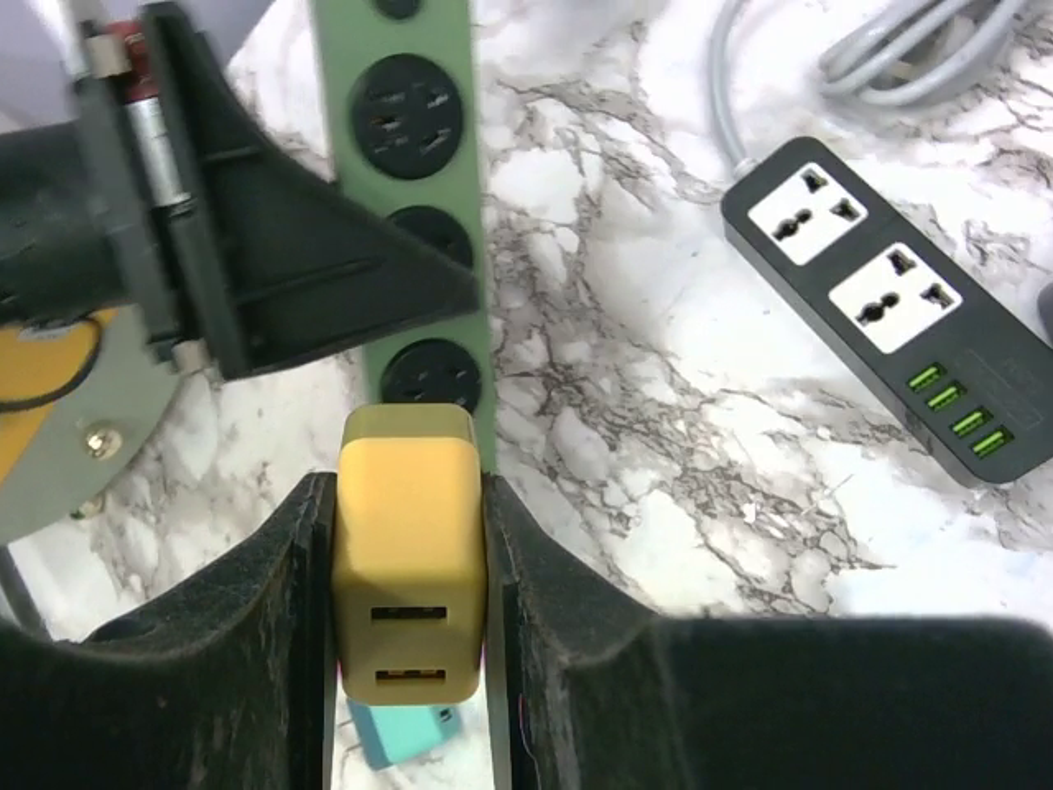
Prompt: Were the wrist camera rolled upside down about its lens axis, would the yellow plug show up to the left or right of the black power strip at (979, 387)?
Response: Right

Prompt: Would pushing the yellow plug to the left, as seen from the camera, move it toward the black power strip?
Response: No

